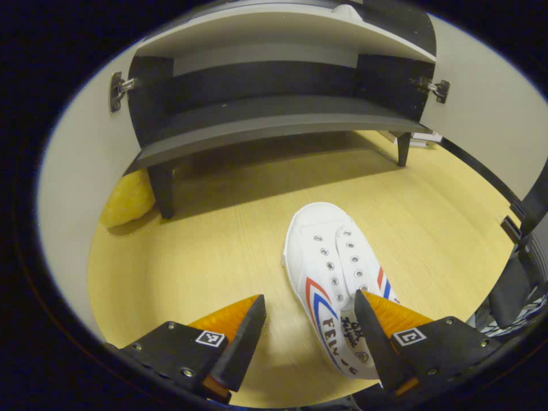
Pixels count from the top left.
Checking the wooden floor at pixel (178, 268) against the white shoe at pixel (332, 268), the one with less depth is the white shoe.
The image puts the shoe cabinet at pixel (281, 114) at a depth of 229mm.
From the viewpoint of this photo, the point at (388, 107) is 296mm away.
